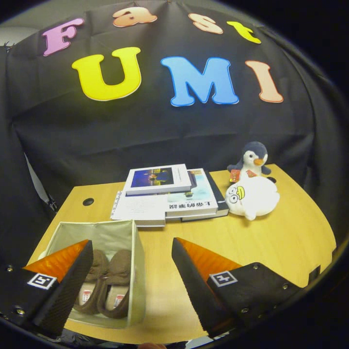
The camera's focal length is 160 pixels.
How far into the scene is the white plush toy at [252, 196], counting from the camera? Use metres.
0.468 metres

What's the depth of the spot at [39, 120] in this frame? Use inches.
23.2 inches

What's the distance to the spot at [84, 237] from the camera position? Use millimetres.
313 millimetres

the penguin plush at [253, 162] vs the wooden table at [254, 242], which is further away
the penguin plush

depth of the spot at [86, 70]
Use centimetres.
52.5 centimetres

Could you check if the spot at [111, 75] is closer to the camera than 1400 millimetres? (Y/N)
Y

